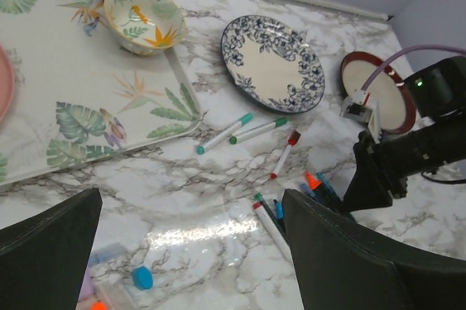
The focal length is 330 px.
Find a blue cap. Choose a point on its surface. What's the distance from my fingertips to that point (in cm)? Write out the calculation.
Where the fingertips would meet: at (191, 196), depth ≈ 14.9 cm
Blue cap: at (142, 279), depth ≈ 35.8 cm
Forward = object depth - fingertip depth = 35.8 - 14.9 = 20.9 cm
Right of the fingertips ≈ -6.3 cm
Down from the fingertips ≈ 11.9 cm
Straight-line distance = sqrt(forward^2 + right^2 + down^2) = sqrt(20.9^2 + (-6.3)^2 + 11.9^2) = 24.9 cm
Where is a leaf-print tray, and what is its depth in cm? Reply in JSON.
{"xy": [93, 101], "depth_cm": 44.3}
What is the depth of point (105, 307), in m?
0.360
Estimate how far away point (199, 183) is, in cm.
46.2
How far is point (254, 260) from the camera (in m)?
0.448
